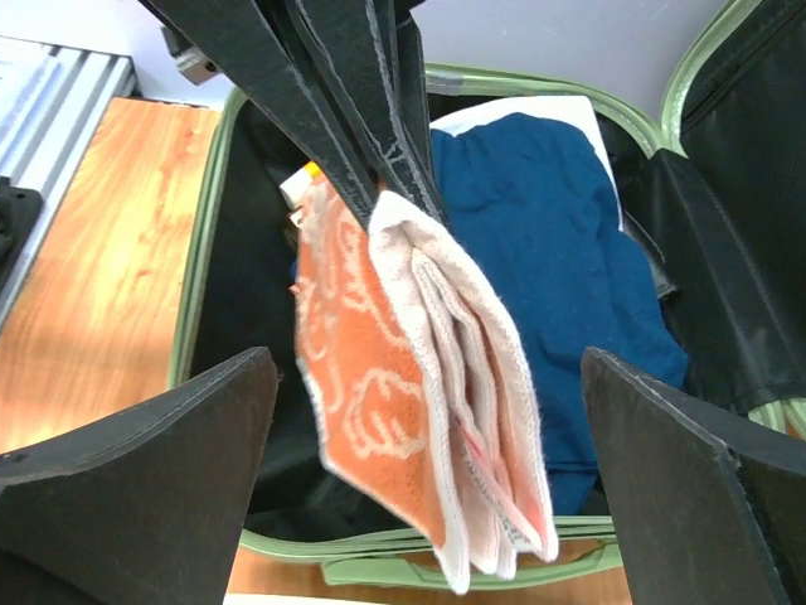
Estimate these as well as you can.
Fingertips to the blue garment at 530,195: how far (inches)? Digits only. 12.7
